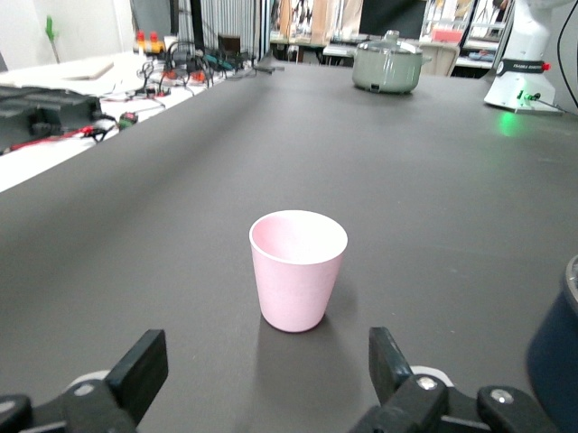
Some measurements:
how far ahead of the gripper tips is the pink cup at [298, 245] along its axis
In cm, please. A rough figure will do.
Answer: About 15 cm
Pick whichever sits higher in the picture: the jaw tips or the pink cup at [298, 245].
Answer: The pink cup at [298, 245]
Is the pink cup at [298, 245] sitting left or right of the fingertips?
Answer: Right
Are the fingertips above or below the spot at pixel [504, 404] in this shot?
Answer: Above
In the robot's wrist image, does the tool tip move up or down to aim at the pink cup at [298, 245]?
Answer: Up
